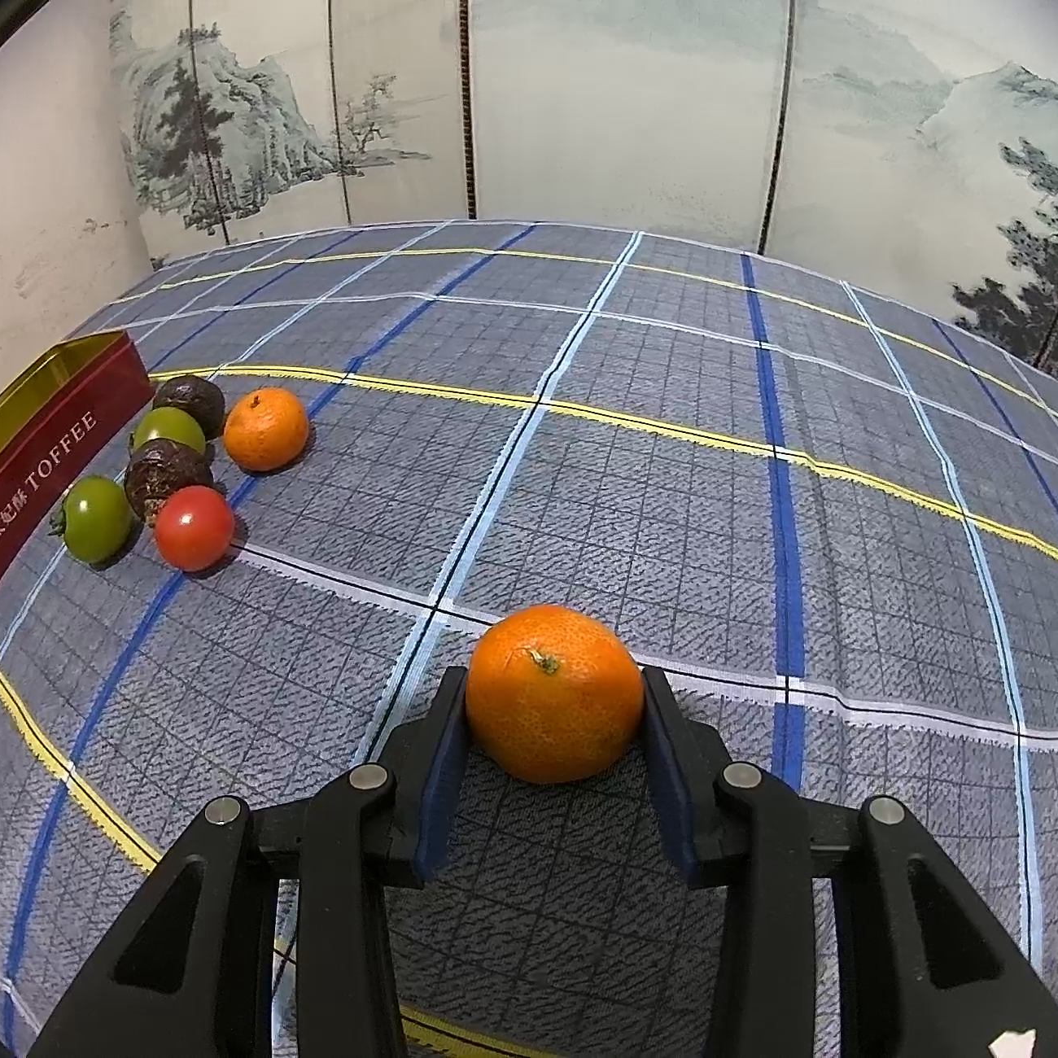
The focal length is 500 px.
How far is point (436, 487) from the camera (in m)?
0.178
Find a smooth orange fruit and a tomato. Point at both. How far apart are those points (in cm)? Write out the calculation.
Smooth orange fruit: at (554, 688), depth ≈ 9.8 cm
Tomato: at (197, 523), depth ≈ 13.8 cm
Offset across the image ≈ 12.5 cm
Depth offset = 13.8 − 9.8 = 4.0 cm
Straight-line distance = √(offset across the image² + depth offset²) = √(12.5² + 4.0²) = 13.1 cm
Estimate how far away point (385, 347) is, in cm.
25.0
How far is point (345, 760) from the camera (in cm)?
11.5
